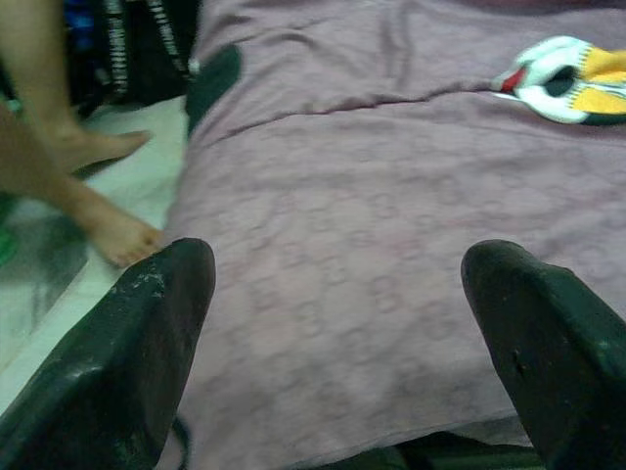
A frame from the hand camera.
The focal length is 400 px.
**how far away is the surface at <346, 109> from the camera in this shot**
25.4 centimeters

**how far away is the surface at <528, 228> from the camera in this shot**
16.9 centimeters

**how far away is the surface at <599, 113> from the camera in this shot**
21.6 centimeters

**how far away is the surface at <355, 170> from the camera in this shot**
21.1 centimeters

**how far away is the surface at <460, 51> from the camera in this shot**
28.1 centimeters

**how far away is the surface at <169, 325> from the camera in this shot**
7.3 centimeters

